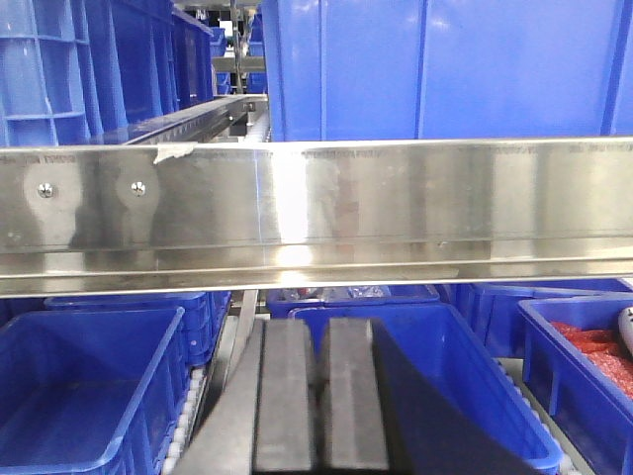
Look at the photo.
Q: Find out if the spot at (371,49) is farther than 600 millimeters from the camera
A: nope
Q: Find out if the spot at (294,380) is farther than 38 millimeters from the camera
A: yep
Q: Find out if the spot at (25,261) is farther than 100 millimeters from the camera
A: yep
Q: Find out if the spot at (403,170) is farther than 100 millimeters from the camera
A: yep
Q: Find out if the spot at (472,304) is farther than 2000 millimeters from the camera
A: nope
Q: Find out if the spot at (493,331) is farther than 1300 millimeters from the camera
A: nope
